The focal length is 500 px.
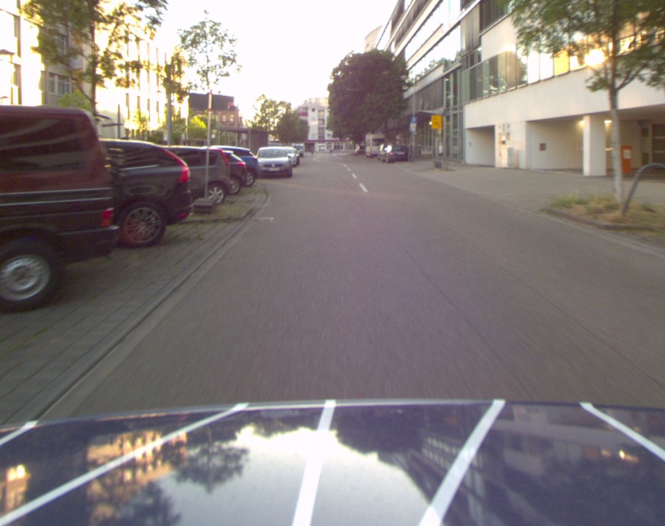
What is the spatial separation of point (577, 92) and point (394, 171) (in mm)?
10301

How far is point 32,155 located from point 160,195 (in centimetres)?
218

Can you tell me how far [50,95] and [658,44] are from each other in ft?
187

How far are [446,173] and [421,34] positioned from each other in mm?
30554

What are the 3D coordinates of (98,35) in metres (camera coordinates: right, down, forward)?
(-5.14, -4.91, 10.14)

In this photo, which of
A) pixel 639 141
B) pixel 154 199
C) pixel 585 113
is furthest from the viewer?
pixel 639 141

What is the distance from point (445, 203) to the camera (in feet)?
43.4

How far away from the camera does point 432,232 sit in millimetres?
9335

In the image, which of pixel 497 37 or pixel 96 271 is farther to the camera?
pixel 497 37

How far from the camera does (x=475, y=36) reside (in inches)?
1141

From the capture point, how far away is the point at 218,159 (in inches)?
505

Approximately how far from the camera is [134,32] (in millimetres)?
9068

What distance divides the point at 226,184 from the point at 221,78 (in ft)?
30.8

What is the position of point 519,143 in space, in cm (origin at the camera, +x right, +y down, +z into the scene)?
(931, -592, 2413)

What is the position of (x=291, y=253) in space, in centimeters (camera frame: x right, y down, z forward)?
(-65, -18, 812)

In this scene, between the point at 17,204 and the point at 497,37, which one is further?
the point at 497,37

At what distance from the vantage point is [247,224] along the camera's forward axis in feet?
35.9

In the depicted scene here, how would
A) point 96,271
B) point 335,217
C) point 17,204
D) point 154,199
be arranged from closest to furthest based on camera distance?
point 17,204 → point 96,271 → point 154,199 → point 335,217

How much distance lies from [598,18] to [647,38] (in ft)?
3.57

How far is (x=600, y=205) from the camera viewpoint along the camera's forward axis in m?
10.2

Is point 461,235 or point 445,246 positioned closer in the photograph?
point 445,246

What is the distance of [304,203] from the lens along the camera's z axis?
14.4 meters

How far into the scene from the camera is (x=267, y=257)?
785 cm
